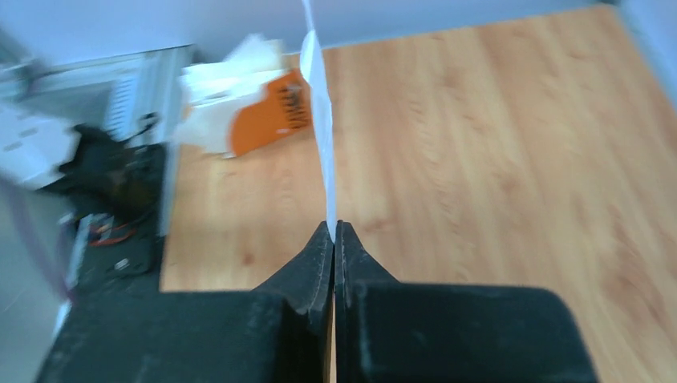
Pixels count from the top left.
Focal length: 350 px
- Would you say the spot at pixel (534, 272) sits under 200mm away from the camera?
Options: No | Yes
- No
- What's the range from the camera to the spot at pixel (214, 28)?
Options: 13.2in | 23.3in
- 23.3in
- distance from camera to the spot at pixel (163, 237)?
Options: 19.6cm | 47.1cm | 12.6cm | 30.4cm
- 47.1cm
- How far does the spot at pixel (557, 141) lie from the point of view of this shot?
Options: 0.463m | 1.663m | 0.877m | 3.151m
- 0.463m
